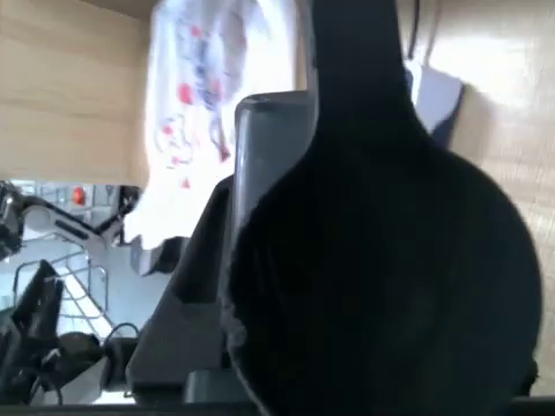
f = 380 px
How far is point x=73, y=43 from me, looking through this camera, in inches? Roughly 27.1 inches.
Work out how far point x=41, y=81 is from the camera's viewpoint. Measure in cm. Somewhere near 67.5 centimetres.
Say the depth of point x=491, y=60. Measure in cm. That's 29.9 centimetres.
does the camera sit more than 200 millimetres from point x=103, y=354 Yes.
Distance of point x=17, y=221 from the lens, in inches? I'd say 64.8 inches.
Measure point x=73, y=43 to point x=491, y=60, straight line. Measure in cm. Roughly 70.1 centimetres in a straight line.
